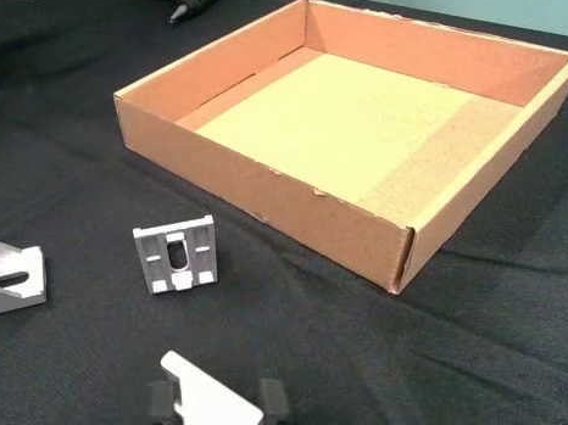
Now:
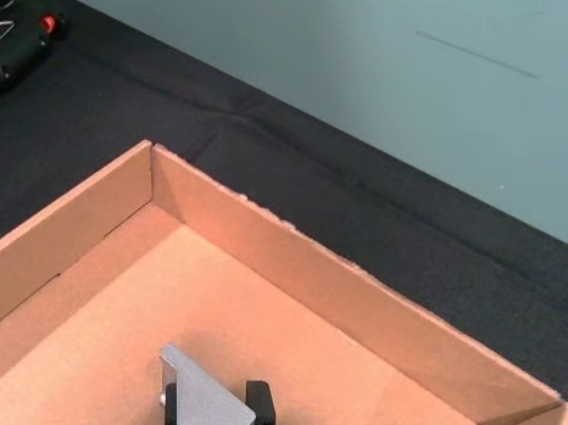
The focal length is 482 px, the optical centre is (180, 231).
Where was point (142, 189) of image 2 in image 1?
[299, 32]
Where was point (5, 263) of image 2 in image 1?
[234, 47]
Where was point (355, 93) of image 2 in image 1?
hidden
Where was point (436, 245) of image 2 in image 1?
hidden
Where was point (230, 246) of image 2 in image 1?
[359, 53]
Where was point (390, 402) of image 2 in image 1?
[473, 105]
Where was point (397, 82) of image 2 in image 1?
hidden
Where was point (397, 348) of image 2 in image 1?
[474, 76]
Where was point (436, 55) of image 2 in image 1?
out of view
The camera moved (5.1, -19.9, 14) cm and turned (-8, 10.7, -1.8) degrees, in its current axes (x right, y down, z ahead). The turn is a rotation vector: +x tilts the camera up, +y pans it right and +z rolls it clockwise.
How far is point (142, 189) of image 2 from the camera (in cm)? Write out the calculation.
Same point in image 1: (299, 32)
Lens distortion: small
With the camera's turn undone = (299, 32) rotated by (8, -10.7, 1.8) degrees = (219, -42)
Parallax in y = -42 - 189 = -231 px
Pixels from centre = -42 - 231 = -273 px
Depth = (focal length * move down - pixels from centre * move ahead) / parallax = (482 * (-19.9) - (-273) * 14) / (-231) = (-9591.8 - (-3822)) / (-231) = -5769.8 / (-231) = 25.0 cm
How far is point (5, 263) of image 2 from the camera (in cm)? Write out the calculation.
Same point in image 1: (234, 47)
Lens distortion: small
With the camera's turn undone = (234, 47) rotated by (8, -10.7, 1.8) degrees = (151, -34)
Parallax in y = -34 - 263 = -297 px
Pixels from centre = -34 - 231 = -265 px
Depth = (focal length * move down - pixels from centre * move ahead) / parallax = (482 * (-19.9) - (-265) * 14) / (-297) = (-9591.8 - (-3710)) / (-297) = -5881.8 / (-297) = 19.8 cm
